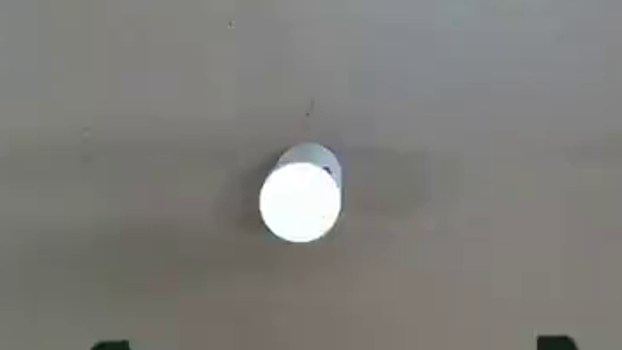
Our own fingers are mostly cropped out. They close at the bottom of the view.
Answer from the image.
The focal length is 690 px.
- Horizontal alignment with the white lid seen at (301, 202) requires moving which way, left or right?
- Left.
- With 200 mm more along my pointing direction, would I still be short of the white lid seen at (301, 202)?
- Yep.
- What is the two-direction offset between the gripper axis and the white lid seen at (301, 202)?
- Left: 48 mm, then down: 56 mm.
